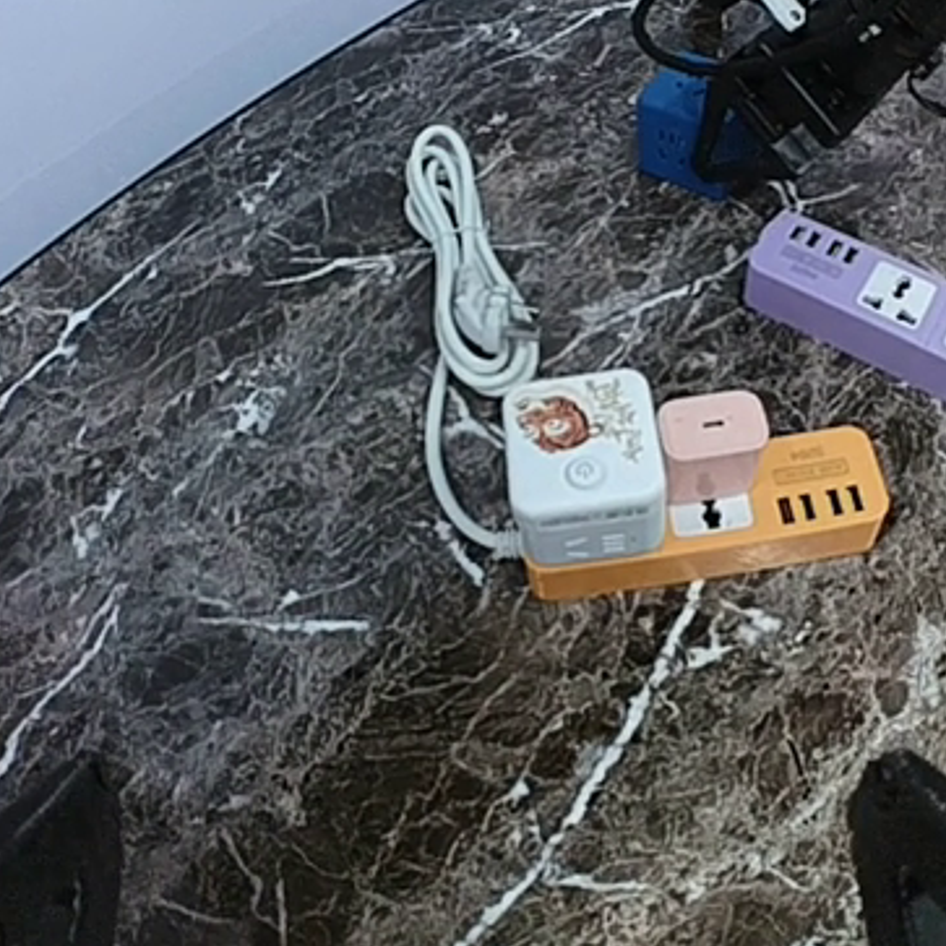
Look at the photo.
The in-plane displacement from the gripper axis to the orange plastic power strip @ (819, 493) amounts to 14.2 centimeters right and 11.4 centimeters down.
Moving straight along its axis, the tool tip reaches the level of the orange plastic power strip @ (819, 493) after 24.0 centimeters.
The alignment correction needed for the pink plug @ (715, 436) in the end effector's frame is 8.8 centimeters right and 8.0 centimeters down.
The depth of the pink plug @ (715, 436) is 33.6 centimeters.
